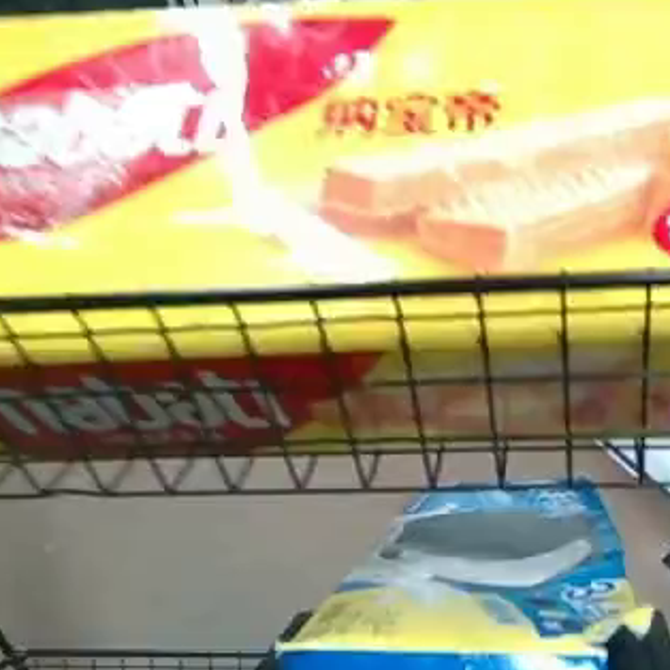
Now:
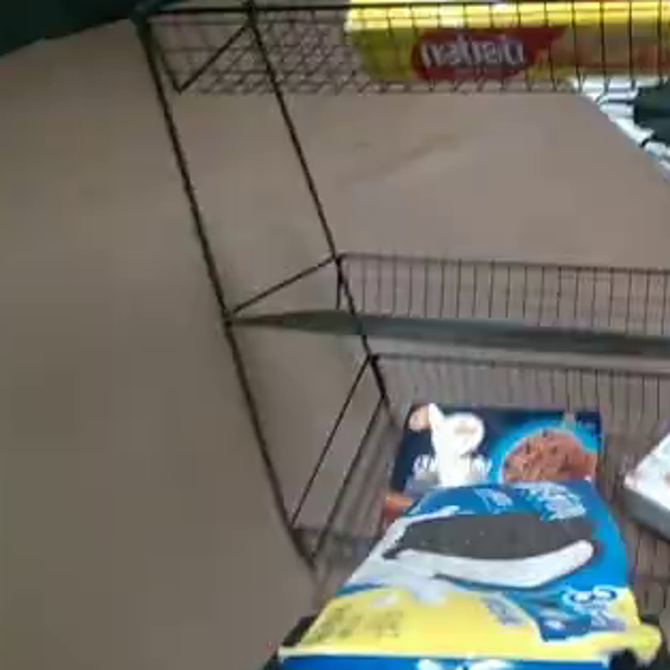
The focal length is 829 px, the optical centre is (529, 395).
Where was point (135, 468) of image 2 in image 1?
out of view
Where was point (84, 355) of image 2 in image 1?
out of view
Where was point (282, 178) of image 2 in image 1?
hidden
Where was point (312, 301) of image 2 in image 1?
[43, 641]
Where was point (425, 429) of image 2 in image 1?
out of view
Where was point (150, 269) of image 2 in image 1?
out of view
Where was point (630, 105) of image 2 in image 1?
hidden
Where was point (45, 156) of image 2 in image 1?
out of view
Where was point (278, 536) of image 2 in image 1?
out of view
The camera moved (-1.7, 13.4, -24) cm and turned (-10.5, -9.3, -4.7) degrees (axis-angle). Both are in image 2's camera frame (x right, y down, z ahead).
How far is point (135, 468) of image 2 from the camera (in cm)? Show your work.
In image 1: out of view, so can't triangulate
Depth by eye ≈ 74.0 cm
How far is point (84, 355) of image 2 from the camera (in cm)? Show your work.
In image 1: out of view, so can't triangulate
Depth by eye ≈ 85.4 cm
